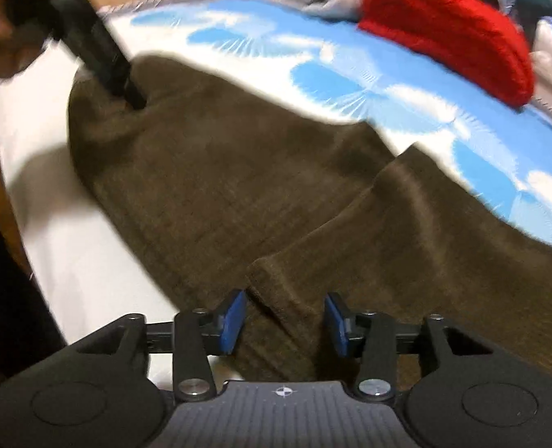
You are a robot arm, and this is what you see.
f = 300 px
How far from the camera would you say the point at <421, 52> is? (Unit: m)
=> Maybe 0.738 m.
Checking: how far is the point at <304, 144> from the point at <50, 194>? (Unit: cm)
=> roughly 26.7 cm
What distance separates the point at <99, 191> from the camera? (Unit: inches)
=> The point at <99, 191> sits about 9.9 in away.
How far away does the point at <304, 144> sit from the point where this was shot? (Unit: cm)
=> I'd say 29.4 cm.
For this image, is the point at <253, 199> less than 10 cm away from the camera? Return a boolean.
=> false
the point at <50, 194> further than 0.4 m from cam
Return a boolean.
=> false
